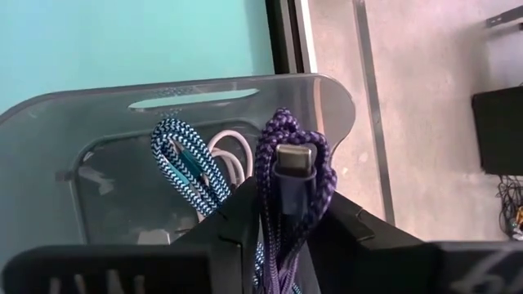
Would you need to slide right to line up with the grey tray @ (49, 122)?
no
